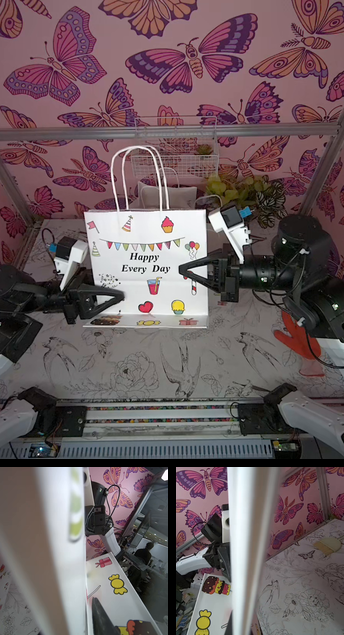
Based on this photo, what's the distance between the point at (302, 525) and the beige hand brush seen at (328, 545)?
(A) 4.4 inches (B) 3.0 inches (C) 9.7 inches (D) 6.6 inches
(C) 9.7 inches

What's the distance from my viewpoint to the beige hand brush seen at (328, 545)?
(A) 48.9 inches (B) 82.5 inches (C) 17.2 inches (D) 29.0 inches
(D) 29.0 inches

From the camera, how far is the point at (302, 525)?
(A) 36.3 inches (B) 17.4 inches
(A) 36.3 inches

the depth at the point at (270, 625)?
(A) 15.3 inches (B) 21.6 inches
(B) 21.6 inches

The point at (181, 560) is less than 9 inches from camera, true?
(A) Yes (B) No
(B) No

